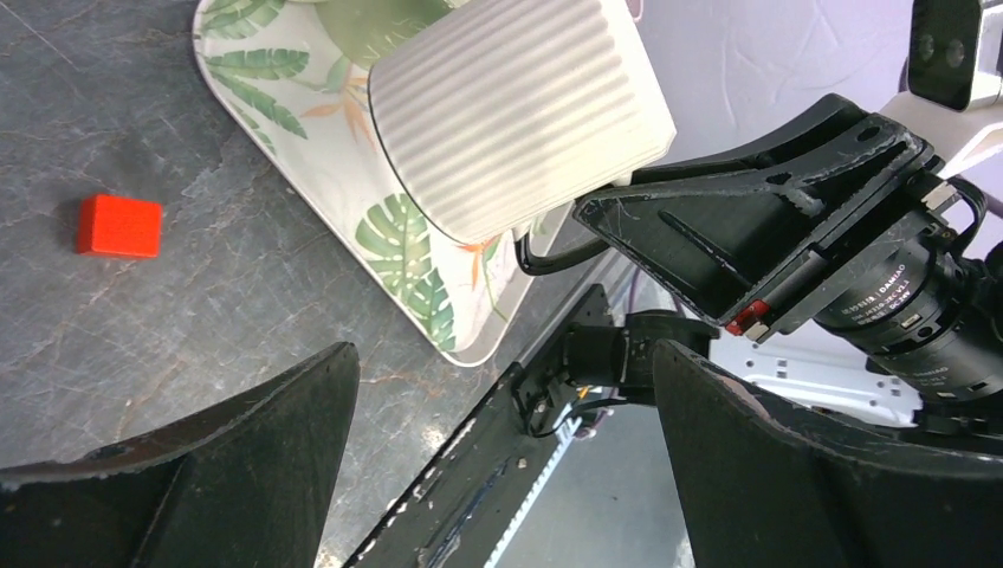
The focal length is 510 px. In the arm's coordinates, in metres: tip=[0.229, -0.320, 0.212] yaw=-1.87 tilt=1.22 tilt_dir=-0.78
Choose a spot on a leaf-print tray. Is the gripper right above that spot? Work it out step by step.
Leaf-print tray: at (286, 53)
Where the gripper would land: (212, 345)
Gap right in the image ≈ 0.029 m
Gap up in the image ≈ 0.175 m
Image right, in the arm's axes = (cos(yaw), sin(yaw)) = (cos(-1.87), sin(-1.87)) = (-0.295, -0.956)
Image up, in the arm's axes = (-sin(yaw), cos(yaw)) = (0.956, -0.295)
Move = gap right · image right + gap up · image up = 0.029 · (-0.295, -0.956) + 0.175 · (0.956, -0.295) = (0.159, -0.079) m
New position = tip + move = (0.229, -0.320) + (0.159, -0.079) = (0.388, -0.399) m
Distance to move = √(0.159² + (-0.079)²) = 0.178 m
Lined up (within 0.02 m)? 0.178 ≥ 0.02, so no
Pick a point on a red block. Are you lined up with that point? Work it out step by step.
Red block: at (120, 219)
Where the gripper would land: (212, 345)
Gap right in the image ≈ -0.052 m
Gap up in the image ≈ 0.057 m
Image right, in the arm's axes = (cos(yaw), sin(yaw)) = (cos(-1.87), sin(-1.87)) = (-0.295, -0.956)
Image up, in the arm's axes = (-sin(yaw), cos(yaw)) = (0.956, -0.295)
Move = gap right · image right + gap up · image up = -0.052 · (-0.295, -0.956) + 0.057 · (0.956, -0.295) = (0.070, 0.033) m
New position = tip + move = (0.229, -0.320) + (0.070, 0.033) = (0.299, -0.287) m
Distance to move = √(0.070² + 0.033²) = 0.077 m
Lined up (within 0.02 m)? 0.077 ≥ 0.02, so no
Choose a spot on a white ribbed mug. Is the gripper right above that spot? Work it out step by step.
White ribbed mug: at (521, 111)
Where the gripper would land: (212, 345)
Gap right in the image ≈ 0.015 m
Gap up in the image ≈ 0.079 m
Image right, in the arm's axes = (cos(yaw), sin(yaw)) = (cos(-1.87), sin(-1.87)) = (-0.295, -0.956)
Image up, in the arm's axes = (-sin(yaw), cos(yaw)) = (0.956, -0.295)
Move = gap right · image right + gap up · image up = 0.015 · (-0.295, -0.956) + 0.079 · (0.956, -0.295) = (0.071, -0.038) m
New position = tip + move = (0.229, -0.320) + (0.071, -0.038) = (0.300, -0.358) m
Distance to move = √(0.071² + (-0.038)²) = 0.081 m
Lined up (within 0.02 m)? 0.081 ≥ 0.02, so no
